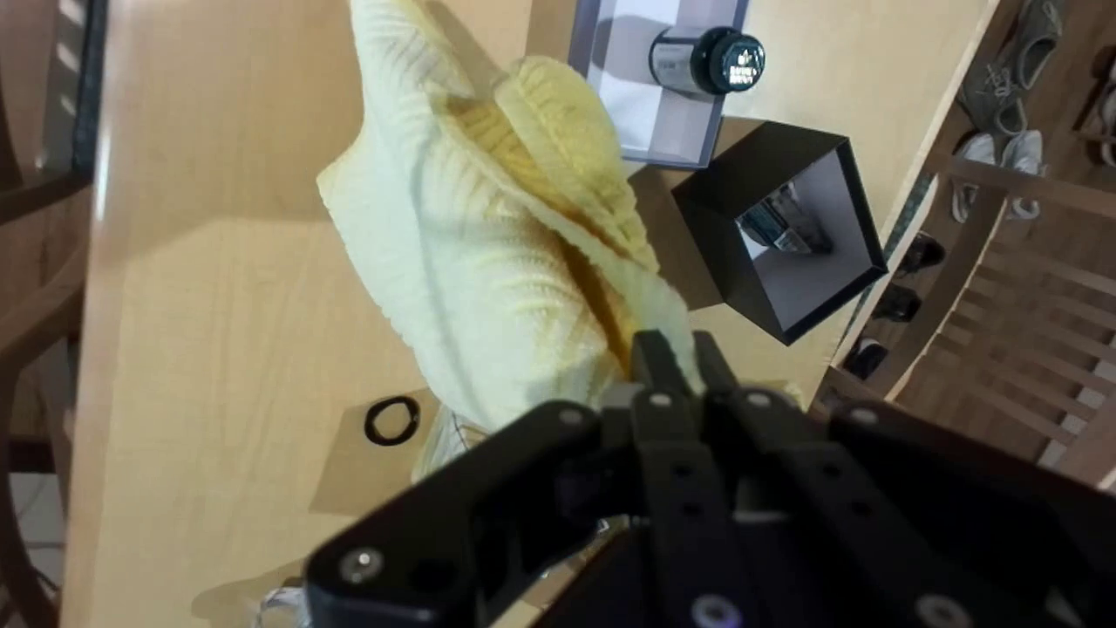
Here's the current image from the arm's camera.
Prompt: How much is the width of the box at 785,289? (in cm)
Response: around 16.0 centimeters

